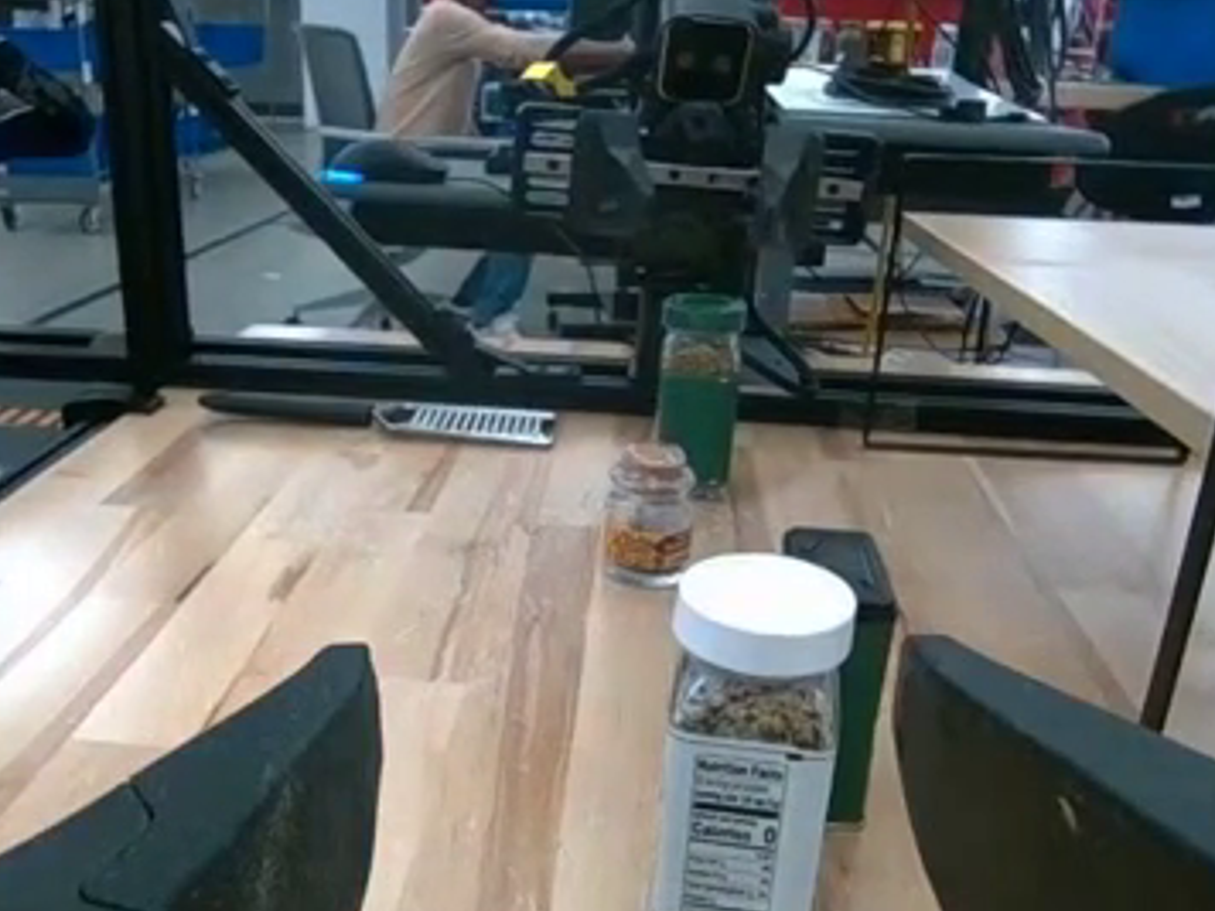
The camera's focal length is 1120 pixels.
> With view-space z negative in front of the camera, would the smooth white lid or the green-lidded jar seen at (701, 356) have a z of greater magnitude? Answer the smooth white lid or the green-lidded jar.
the green-lidded jar
> Suppose a depth sensor's output is colored so far things are bright and near things are dark. Which of the metal grater or the smooth white lid shows up brighter?
the metal grater
> From the camera's view, to catch the smooth white lid before it topples sideways into the metal grater, put the support on its left or right side?
left
> To slide the metal grater away from the green-lidded jar, which way do I push it, right or left, from the camera's view?
left
> If the items were listed from top to bottom as they appear in the image, would the green-lidded jar come after the smooth white lid?
no
